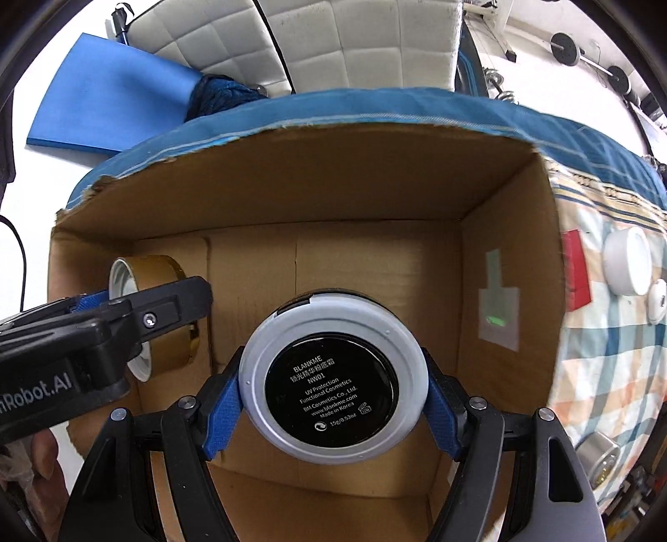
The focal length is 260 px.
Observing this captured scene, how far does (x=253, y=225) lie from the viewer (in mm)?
195

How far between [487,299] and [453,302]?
0.144ft

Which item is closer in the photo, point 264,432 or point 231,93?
point 264,432

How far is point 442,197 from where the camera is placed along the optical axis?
13.4 cm

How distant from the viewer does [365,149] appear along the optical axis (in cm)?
9.3

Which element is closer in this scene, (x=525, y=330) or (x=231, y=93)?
(x=525, y=330)

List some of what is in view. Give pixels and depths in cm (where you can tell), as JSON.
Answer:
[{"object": "red block", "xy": [577, 271]}, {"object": "blue mat", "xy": [112, 96]}, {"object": "small white cap", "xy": [658, 300]}, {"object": "white round jar", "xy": [628, 260]}, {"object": "silver tin", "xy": [598, 456]}, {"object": "box", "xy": [505, 217], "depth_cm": 10.0}]

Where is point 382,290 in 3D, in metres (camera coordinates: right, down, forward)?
(0.036, 0.005, 0.179)

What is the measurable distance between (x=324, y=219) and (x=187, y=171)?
4.11 inches

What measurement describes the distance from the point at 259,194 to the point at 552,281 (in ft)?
0.487

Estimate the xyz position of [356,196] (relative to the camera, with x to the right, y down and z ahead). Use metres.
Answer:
(0.015, -0.050, 0.143)

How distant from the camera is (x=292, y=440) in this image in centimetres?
8.7

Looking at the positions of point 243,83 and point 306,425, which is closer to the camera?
point 306,425

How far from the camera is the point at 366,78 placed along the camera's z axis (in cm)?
46.1

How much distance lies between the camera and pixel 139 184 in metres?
0.104

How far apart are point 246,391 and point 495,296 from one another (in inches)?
5.00

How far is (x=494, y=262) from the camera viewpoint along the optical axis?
0.116 meters

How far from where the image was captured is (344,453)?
0.280ft
